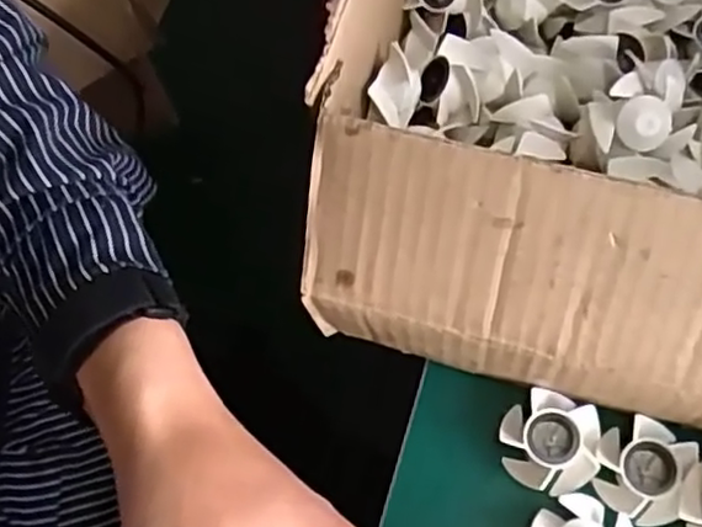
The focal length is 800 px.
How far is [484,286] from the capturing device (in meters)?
0.305

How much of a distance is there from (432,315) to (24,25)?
23.5 cm

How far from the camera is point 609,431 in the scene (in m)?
0.354

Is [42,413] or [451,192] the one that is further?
[42,413]

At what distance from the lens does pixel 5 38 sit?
372mm

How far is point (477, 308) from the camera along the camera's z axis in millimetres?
311

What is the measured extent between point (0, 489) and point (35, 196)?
204mm

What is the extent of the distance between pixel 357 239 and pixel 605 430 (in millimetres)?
149

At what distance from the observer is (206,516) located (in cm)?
25.5

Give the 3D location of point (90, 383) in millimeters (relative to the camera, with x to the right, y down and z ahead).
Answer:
(-99, 46, 311)

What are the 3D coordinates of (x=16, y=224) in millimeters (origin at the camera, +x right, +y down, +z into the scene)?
(-140, -16, 345)

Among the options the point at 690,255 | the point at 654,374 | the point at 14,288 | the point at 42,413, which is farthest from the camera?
the point at 42,413

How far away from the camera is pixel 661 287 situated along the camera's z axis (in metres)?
0.282

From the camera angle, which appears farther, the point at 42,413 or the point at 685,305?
the point at 42,413

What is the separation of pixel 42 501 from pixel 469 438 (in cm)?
26.7

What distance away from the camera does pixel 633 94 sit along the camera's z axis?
0.344 m

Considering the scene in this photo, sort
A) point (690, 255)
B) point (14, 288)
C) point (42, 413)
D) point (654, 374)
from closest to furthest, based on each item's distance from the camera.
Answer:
point (690, 255) < point (654, 374) < point (14, 288) < point (42, 413)

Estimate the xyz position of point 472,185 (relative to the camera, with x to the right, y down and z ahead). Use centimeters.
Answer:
(4.4, -2.8, 28.6)

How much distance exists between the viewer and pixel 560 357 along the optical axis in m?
0.311

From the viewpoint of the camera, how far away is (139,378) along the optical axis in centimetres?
29.1

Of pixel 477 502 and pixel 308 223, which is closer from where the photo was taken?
pixel 308 223

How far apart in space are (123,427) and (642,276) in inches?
7.59

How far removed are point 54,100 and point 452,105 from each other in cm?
18.2
